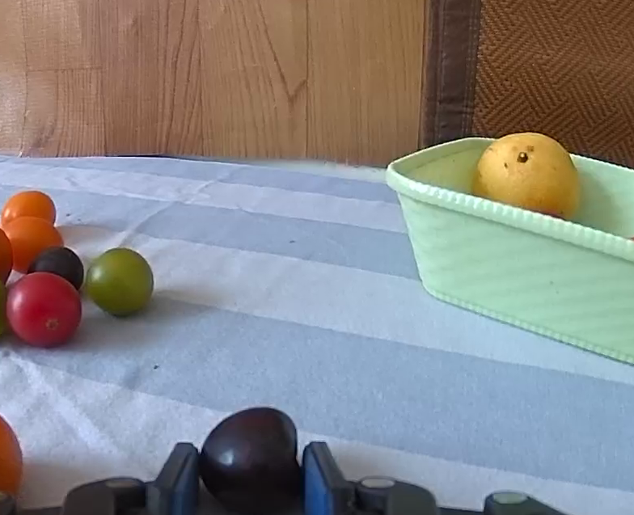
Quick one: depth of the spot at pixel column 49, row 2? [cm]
roughly 47.3 cm
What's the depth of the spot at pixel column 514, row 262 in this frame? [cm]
roughly 23.4 cm
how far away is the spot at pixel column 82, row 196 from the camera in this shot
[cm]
roughly 39.5 cm
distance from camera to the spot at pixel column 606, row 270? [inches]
roughly 8.4 in
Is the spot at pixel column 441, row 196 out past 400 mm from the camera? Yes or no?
no
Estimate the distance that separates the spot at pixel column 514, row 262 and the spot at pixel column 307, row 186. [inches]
roughly 8.6 in
